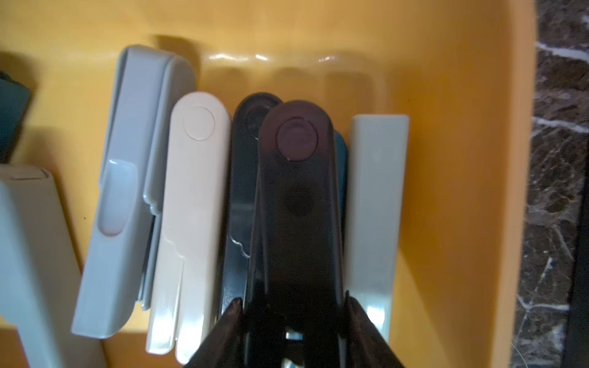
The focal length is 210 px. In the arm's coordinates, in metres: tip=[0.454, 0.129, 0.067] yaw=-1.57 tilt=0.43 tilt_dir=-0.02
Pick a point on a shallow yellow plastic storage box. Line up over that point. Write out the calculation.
Shallow yellow plastic storage box: at (434, 60)
Going straight down, the gripper lands at: (292, 306)
Error right in the picture ~ 0.064 m
Error up in the picture ~ 0.106 m
Picture right, in the arm's axes = (cos(yaw), sin(yaw)) = (cos(-1.57), sin(-1.57)) = (0.001, -1.000)
Picture up, in the arm's axes = (-sin(yaw), cos(yaw)) = (1.000, 0.001)
Move = error right * picture right + error up * picture up = 0.064 * (0.001, -1.000) + 0.106 * (1.000, 0.001) = (0.106, -0.064) m
Target = tip + move = (0.454, 0.129) + (0.106, -0.064) = (0.560, 0.065) m
Length of the move = sqrt(0.106**2 + (-0.064)**2) = 0.124 m
Lined up before moving (within 0.02 m)? 0.124 >= 0.02, so no
